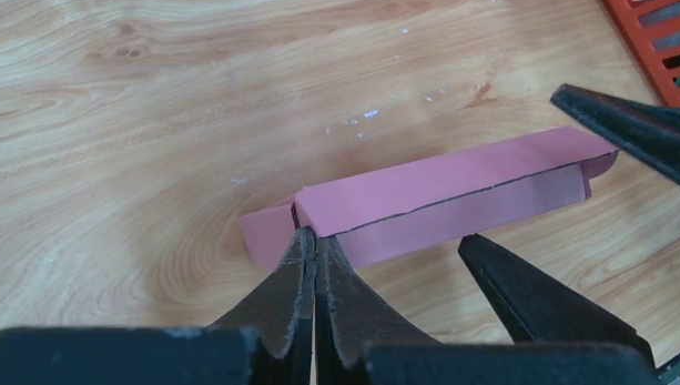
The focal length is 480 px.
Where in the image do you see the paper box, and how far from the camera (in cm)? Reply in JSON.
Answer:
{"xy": [440, 196], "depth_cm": 15.7}

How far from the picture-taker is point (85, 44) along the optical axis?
204mm

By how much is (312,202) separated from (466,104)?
164 millimetres

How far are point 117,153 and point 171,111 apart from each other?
3.1 centimetres

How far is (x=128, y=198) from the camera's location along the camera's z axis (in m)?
0.21

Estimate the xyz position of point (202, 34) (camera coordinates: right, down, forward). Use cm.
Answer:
(-6.6, -7.5, 22.5)

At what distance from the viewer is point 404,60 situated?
26.7 cm

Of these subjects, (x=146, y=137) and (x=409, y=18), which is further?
(x=409, y=18)

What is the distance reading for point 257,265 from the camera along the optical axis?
222 millimetres

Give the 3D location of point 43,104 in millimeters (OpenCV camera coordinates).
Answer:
(-126, -37, 196)

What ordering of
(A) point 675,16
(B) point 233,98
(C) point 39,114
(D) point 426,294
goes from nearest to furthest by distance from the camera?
(C) point 39,114 < (B) point 233,98 < (D) point 426,294 < (A) point 675,16

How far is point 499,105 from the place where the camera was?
11.39 inches

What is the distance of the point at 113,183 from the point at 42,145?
1.26 inches

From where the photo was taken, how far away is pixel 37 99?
0.20m

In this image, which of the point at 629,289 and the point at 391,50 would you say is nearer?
the point at 391,50

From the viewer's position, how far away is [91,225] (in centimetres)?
19.9

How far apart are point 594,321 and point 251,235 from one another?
0.447ft

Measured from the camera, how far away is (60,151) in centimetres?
19.7
